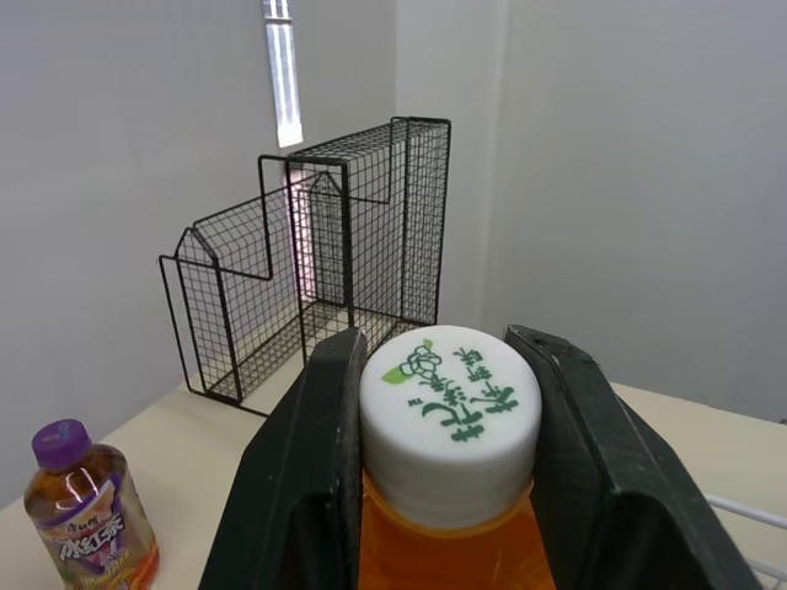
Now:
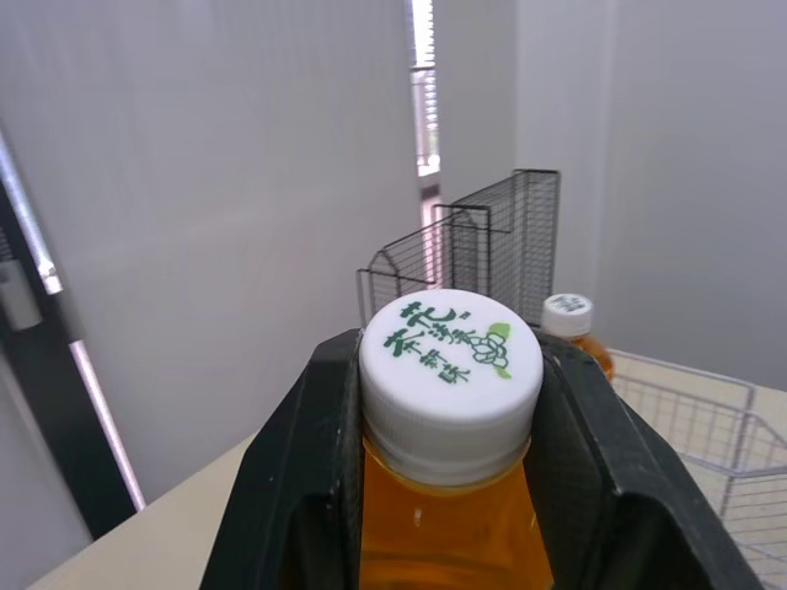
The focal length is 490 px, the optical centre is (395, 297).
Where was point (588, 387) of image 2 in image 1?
on the gripper
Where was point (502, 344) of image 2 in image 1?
moved
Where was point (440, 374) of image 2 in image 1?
moved
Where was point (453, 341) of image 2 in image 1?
moved
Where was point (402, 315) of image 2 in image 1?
moved
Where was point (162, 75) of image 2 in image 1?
out of view
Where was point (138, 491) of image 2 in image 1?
out of view
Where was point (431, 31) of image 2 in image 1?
out of view
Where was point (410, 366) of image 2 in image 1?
moved
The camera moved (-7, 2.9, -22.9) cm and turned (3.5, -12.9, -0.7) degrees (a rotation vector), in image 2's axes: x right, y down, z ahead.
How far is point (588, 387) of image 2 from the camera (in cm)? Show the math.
Same point in image 1: it moves with the camera, so can't triangulate
Depth ≈ 7.0 cm
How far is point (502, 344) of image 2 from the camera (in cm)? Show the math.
Same point in image 1: it moved, so can't triangulate
Depth ≈ 8.2 cm
